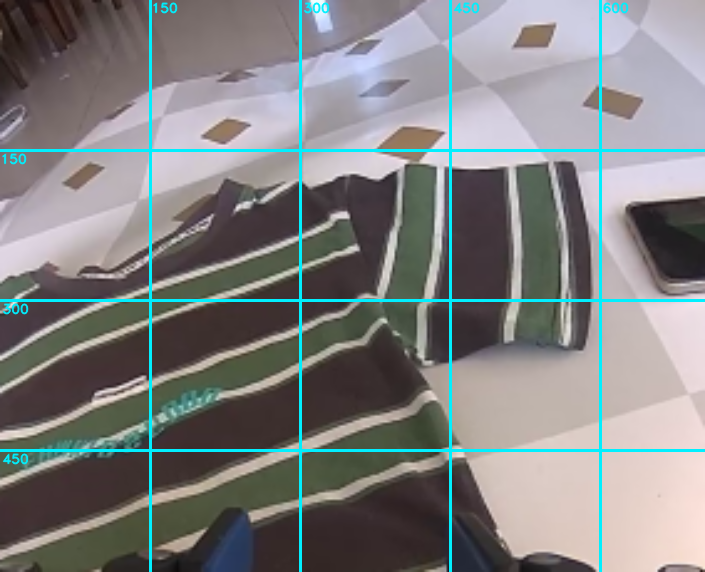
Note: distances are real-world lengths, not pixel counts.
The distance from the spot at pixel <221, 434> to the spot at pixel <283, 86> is 54.8 centimetres.
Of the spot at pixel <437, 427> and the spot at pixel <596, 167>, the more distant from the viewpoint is the spot at pixel <596, 167>.
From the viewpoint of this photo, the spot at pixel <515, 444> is 28.2 centimetres away.
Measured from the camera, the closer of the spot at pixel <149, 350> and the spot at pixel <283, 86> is the spot at pixel <149, 350>.
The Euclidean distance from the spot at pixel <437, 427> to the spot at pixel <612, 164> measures 25.1 centimetres.
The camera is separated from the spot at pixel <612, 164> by 42.0 centimetres.
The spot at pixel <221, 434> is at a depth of 32.6 centimetres.
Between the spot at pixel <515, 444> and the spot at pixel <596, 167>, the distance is 23.0 centimetres.
